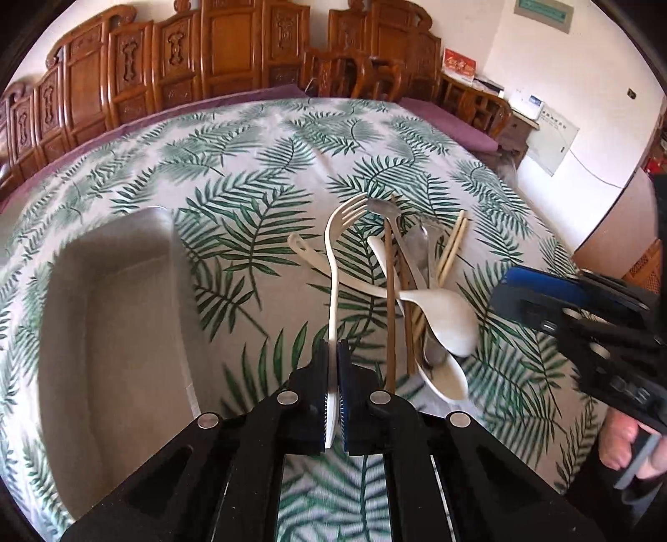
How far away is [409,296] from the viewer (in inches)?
7.21

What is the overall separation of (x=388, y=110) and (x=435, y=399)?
621 mm

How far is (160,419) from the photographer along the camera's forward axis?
120mm

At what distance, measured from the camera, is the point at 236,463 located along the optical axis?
0.049 m

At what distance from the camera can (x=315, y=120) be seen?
40.1cm

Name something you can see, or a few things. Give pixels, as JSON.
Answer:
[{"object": "cream fork", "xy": [334, 267]}]

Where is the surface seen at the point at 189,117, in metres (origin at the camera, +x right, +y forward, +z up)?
(-0.293, 0.381, 0.339)

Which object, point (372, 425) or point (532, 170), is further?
point (532, 170)

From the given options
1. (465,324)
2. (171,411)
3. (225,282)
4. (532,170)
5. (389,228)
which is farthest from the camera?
(532,170)

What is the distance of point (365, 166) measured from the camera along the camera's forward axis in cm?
31.7

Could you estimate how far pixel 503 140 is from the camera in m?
1.083

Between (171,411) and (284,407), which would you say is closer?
(284,407)

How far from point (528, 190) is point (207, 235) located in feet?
6.333

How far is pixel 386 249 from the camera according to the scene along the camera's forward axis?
8.58 inches

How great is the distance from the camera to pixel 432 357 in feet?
0.541

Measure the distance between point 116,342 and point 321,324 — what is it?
0.163m

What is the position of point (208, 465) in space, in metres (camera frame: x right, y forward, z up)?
(-0.033, 0.049, -0.048)

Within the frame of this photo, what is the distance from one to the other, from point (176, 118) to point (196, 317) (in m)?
0.486
